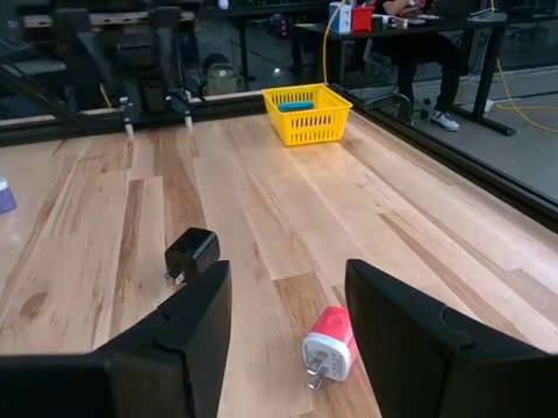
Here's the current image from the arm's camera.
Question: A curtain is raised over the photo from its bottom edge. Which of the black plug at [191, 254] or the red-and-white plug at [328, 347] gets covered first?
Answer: the red-and-white plug

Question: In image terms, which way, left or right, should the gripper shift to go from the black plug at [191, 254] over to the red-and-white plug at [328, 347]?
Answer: right

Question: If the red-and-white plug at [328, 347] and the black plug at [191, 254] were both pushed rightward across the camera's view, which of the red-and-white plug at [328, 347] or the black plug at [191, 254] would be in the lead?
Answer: the red-and-white plug

